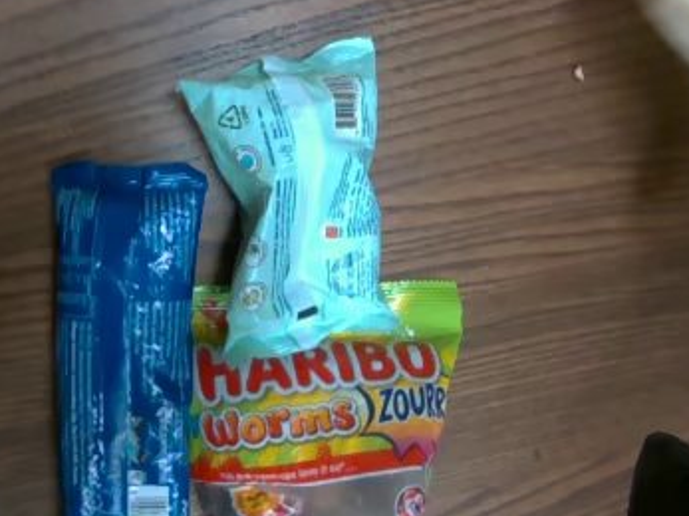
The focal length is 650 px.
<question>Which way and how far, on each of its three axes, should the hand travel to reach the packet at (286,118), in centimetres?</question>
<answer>0.5 centimeters to the left, 0.6 centimeters up and 17.2 centimeters forward, relative to the hand.</answer>
